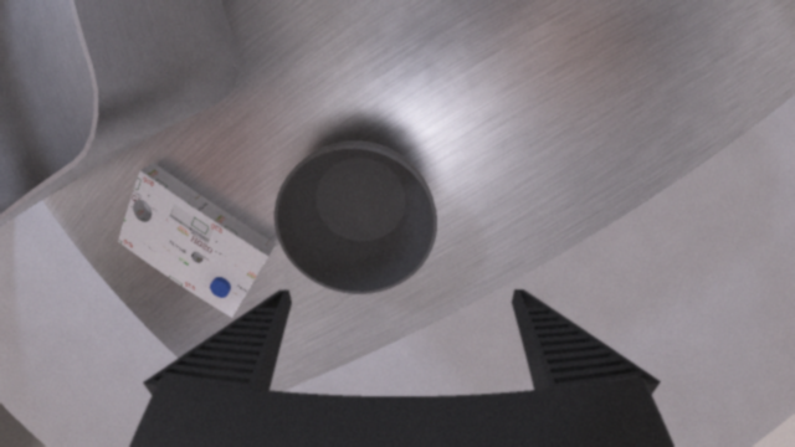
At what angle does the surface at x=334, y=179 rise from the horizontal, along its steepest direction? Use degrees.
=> ~0°
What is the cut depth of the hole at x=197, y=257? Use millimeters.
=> ~9 mm
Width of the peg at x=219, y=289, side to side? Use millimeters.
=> ~20 mm
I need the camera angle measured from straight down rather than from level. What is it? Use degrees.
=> ~25°
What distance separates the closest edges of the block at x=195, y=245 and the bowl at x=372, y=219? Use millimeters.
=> ~36 mm
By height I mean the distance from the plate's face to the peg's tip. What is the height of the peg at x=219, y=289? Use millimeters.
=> ~7 mm
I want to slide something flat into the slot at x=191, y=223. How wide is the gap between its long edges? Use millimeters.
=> ~15 mm
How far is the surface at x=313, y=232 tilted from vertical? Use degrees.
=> ~37°
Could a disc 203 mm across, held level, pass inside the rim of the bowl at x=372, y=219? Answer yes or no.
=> no
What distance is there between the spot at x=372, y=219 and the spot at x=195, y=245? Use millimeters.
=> ~170 mm
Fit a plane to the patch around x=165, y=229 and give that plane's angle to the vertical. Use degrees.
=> ~90°
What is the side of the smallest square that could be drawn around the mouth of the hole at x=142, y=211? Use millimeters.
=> ~23 mm
